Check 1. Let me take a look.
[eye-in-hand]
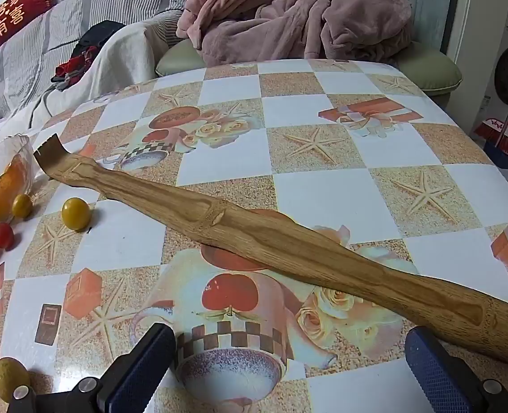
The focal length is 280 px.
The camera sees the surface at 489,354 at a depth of 7.7 cm.
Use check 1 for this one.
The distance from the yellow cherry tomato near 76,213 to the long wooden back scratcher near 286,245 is 14.1 cm.
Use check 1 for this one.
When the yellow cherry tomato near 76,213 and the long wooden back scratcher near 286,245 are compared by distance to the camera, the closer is the long wooden back scratcher.
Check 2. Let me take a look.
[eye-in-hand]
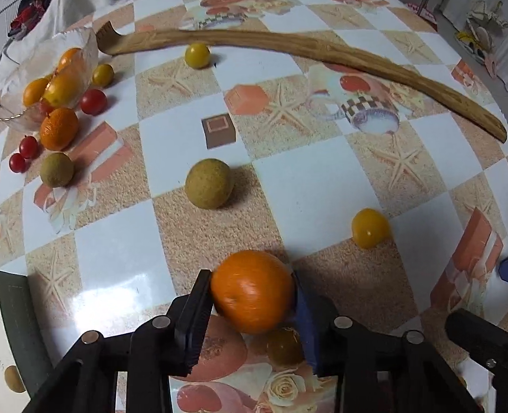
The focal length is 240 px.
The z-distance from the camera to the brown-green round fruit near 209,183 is 12.0 cm.
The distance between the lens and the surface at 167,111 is 16.1 cm.
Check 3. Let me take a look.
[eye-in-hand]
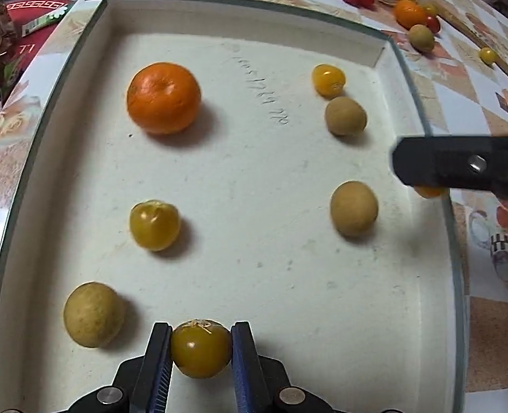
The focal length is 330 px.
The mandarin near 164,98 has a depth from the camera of 14.9 cm.
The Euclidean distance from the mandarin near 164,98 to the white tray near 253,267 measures 9.1 cm.
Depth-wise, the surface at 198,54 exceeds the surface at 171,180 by 4.4 cm.
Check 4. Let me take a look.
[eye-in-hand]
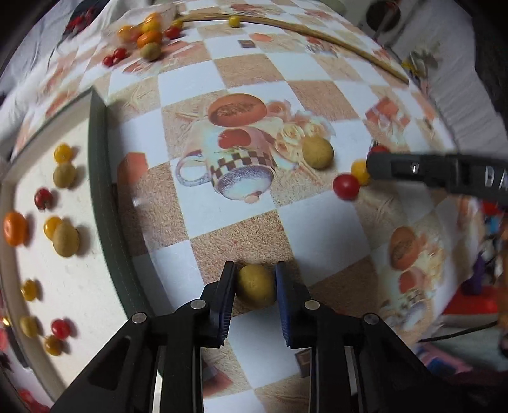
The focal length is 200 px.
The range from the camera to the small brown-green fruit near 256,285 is 10.4 cm.
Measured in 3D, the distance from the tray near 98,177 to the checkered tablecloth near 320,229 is 17.2 cm.
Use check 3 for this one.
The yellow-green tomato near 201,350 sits 10.3 cm from the camera.
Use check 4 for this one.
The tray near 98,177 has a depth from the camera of 10.6 cm.
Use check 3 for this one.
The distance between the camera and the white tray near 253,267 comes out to 15.3 cm.
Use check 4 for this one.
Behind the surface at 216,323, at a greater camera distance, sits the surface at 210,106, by 8.3 cm.
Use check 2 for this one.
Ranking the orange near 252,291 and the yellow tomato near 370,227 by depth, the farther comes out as the yellow tomato.
